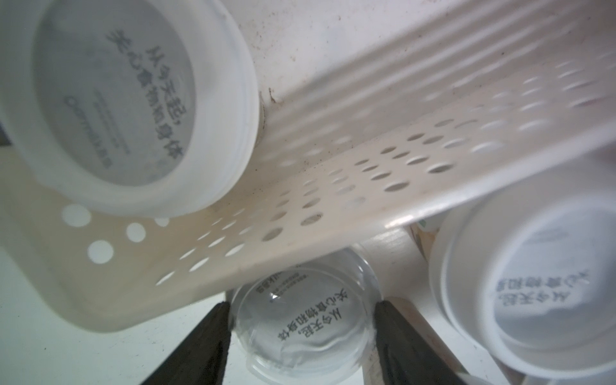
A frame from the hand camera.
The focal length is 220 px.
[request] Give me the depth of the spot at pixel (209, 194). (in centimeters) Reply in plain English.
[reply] About 6.6 cm.
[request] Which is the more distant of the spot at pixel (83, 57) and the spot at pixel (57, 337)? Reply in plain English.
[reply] Looks like the spot at pixel (57, 337).
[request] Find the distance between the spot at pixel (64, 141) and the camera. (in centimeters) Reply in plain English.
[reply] Roughly 6.5 cm from the viewpoint.
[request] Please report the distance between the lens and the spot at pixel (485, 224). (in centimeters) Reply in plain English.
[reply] Looks like 6.9 cm.
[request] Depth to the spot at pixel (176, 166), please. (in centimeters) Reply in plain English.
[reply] Estimated at 6.3 cm.
